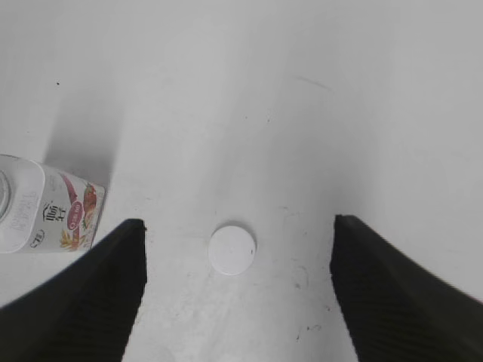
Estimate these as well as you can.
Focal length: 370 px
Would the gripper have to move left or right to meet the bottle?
left

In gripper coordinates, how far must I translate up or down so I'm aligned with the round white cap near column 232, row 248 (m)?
down by 0.115

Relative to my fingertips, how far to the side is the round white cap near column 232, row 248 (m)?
left by 0.004

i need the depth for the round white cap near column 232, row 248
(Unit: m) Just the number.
0.306

